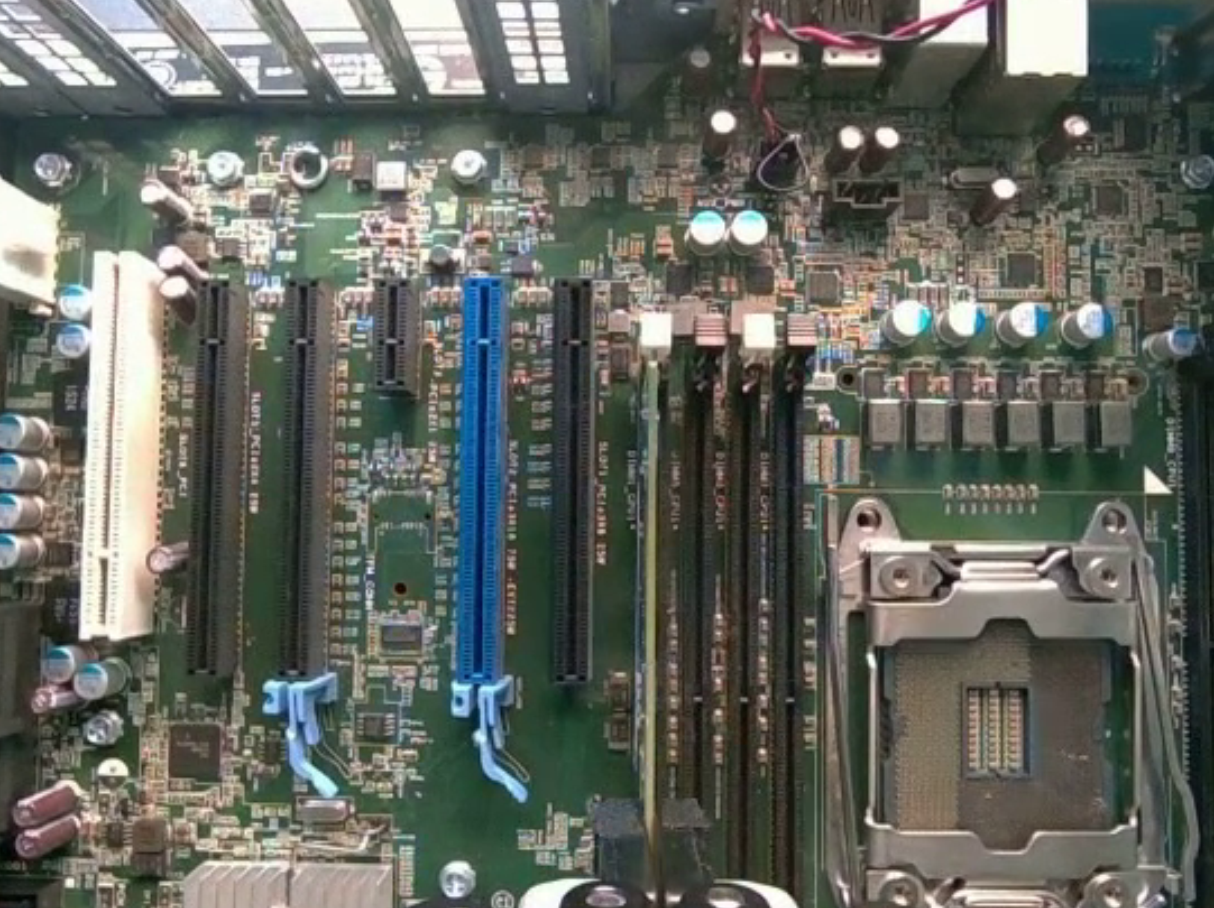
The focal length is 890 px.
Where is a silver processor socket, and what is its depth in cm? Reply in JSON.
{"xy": [1004, 725], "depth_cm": 19.7}
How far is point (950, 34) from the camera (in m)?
0.180
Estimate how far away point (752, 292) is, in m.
0.206
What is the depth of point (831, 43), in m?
0.188
